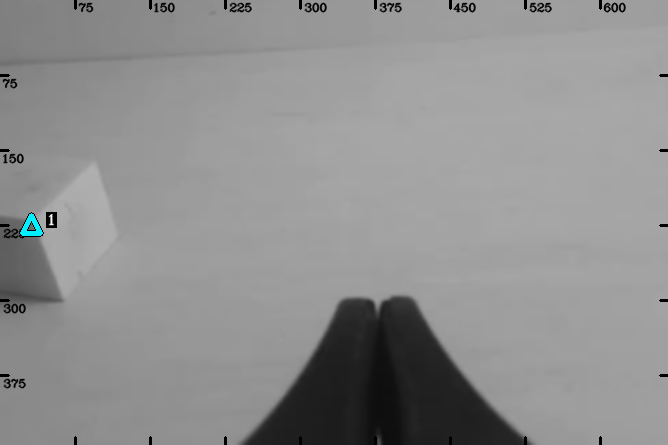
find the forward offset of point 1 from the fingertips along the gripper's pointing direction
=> 22.7 cm in the pointing direction.
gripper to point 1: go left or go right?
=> Confirmed: left.
